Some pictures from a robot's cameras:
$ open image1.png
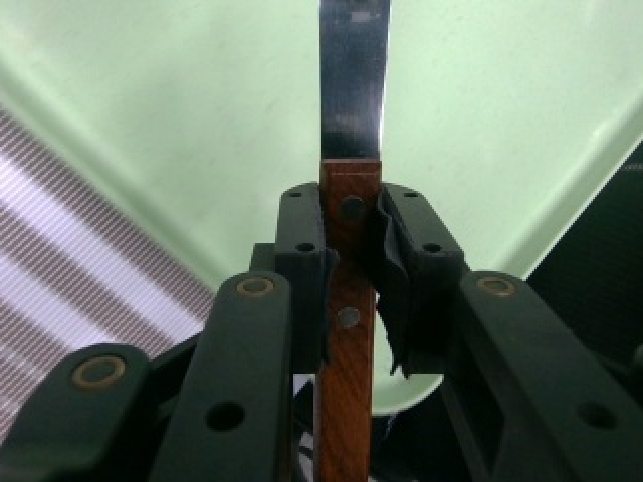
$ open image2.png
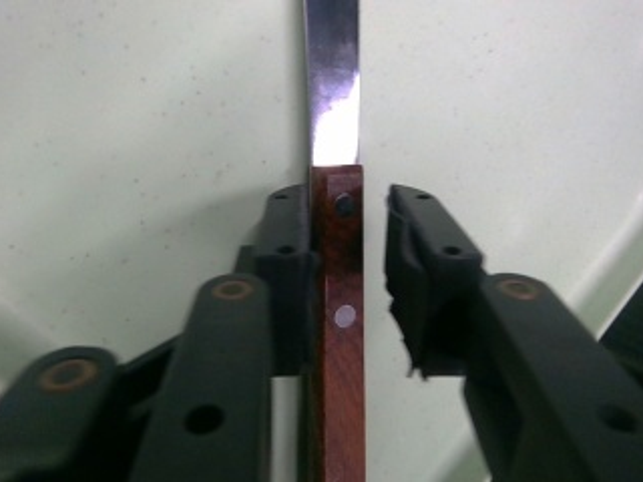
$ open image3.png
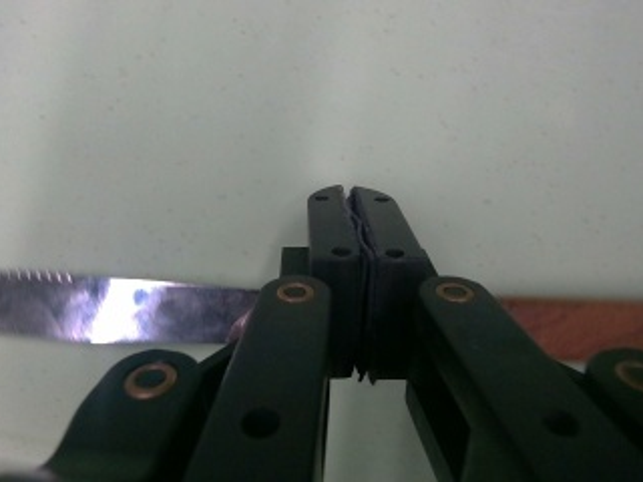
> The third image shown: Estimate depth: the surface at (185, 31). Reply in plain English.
The range from the camera to the surface at (185, 31) is 0.112 m.
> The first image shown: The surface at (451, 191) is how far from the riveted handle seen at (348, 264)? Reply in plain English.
A string stretched from the riveted handle seen at (348, 264) to the surface at (451, 191) would measure 0.102 m.
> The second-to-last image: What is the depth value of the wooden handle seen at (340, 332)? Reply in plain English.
The depth of the wooden handle seen at (340, 332) is 0.102 m.
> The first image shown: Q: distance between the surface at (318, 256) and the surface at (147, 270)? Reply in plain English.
The surface at (147, 270) lies at a distance from the surface at (318, 256) of about 0.091 m.
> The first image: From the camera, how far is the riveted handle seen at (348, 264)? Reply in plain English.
The camera depth at the riveted handle seen at (348, 264) is 0.106 m.
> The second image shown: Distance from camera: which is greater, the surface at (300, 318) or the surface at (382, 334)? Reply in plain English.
Looking at the surface at (300, 318) and the surface at (382, 334), the one further back is the surface at (382, 334).
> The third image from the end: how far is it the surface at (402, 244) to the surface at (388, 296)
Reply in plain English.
The real-world distance between the surface at (402, 244) and the surface at (388, 296) is approximately 0.011 m.
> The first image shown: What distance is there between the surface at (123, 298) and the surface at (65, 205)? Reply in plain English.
The actual distance between the surface at (123, 298) and the surface at (65, 205) is close to 0.035 m.
